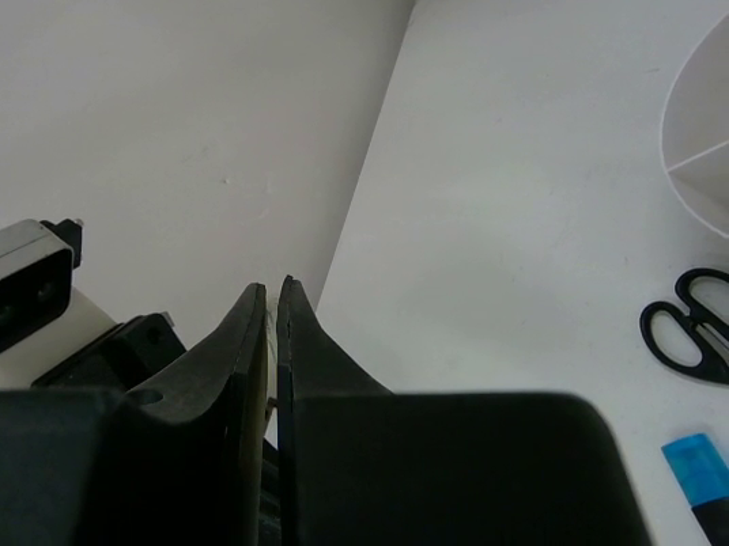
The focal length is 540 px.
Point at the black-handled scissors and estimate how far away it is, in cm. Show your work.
Position in the image: (699, 322)
Edge pixels: (684, 273), (684, 374)
Apparent size = 374 - 273 = 101 px
Real size ~ 6.0 cm
Depth = focal length * real size / apparent size = 540 * 6.0 / 101 = 32.1 cm
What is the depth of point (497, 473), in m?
0.031
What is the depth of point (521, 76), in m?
0.524
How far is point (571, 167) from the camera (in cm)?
43.7
